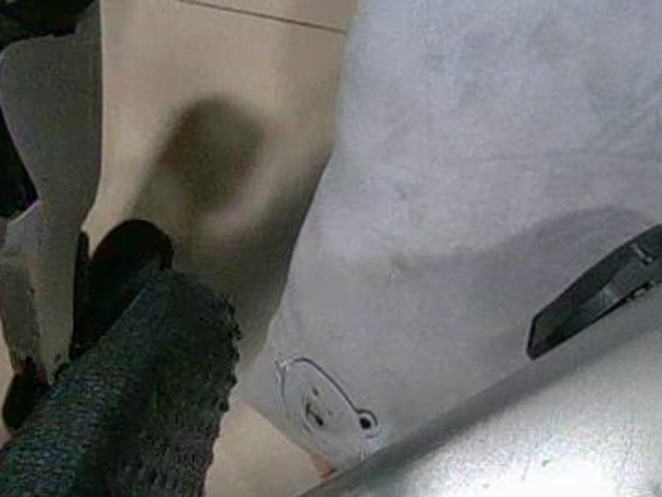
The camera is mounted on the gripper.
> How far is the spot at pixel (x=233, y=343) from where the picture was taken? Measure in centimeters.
10.1 cm.
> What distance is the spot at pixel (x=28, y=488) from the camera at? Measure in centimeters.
6.4 cm.
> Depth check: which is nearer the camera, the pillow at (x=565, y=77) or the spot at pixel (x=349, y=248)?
The pillow at (x=565, y=77).
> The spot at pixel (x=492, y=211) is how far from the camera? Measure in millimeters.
319 mm.
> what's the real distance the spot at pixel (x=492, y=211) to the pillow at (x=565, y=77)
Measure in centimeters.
6.6 cm.
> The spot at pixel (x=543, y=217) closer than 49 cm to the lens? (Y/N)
Y.
